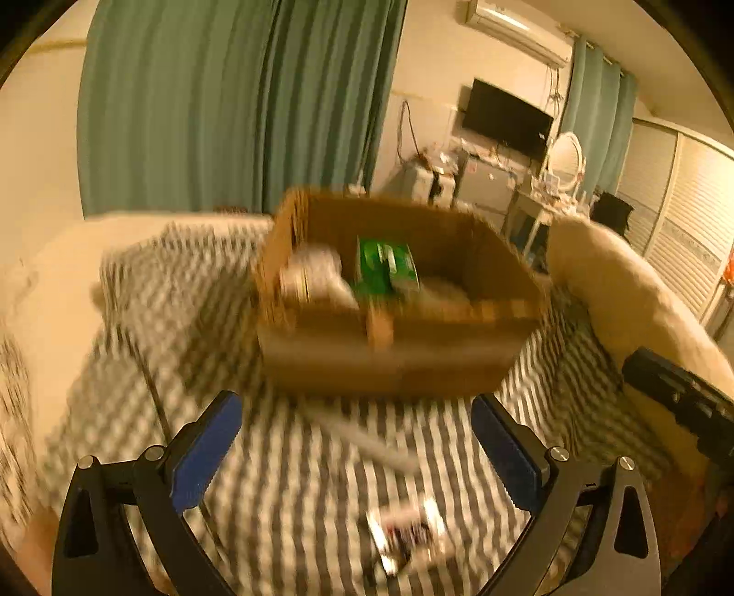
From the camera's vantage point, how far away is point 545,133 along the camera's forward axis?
1487mm

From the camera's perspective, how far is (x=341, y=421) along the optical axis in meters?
0.264

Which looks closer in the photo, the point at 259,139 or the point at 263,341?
the point at 263,341

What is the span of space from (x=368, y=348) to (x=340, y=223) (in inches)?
8.79

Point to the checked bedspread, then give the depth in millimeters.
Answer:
(137, 321), 240 millimeters

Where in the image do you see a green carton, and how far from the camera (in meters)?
(387, 270), 0.352 meters

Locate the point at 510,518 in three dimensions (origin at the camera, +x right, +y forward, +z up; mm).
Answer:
(154, 196, -206)

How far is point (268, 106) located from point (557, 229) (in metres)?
2.019

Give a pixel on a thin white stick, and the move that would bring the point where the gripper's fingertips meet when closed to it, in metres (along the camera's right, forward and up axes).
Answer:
(371, 440), offset (0.014, 0.120, -0.086)

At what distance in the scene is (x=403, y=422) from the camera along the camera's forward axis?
0.902ft

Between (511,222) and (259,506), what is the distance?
2280 millimetres

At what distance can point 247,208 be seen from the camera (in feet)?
6.391

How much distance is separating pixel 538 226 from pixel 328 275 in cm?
190.9

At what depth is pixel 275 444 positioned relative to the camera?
23.8 cm

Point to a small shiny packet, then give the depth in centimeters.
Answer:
[406,536], 18.5 centimeters

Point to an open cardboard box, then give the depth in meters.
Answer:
(394, 357), 0.223 meters

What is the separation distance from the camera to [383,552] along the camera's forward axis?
171 mm

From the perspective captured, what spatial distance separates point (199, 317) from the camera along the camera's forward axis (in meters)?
0.322

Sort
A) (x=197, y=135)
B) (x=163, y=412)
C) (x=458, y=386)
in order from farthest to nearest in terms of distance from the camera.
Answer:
(x=197, y=135), (x=458, y=386), (x=163, y=412)

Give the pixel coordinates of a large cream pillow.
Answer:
(619, 298)

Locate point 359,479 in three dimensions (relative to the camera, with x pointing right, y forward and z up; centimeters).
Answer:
(0.3, 22.6, -15.1)

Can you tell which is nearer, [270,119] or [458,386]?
[458,386]

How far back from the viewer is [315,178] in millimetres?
1985
